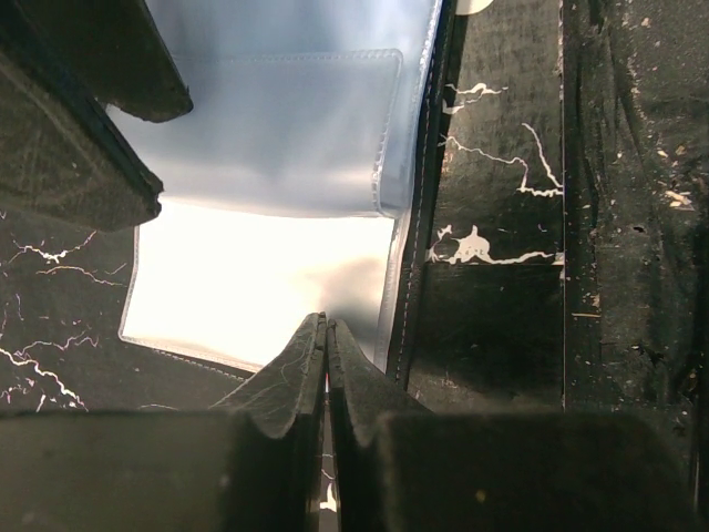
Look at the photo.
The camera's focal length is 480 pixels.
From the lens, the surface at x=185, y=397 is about 7.5 inches away.
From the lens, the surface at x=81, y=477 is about 1.2 inches away.
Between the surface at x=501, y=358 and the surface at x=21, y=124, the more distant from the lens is the surface at x=501, y=358.
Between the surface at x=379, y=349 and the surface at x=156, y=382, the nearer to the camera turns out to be the surface at x=379, y=349.
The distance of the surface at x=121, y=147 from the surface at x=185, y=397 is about 5.3 inches.
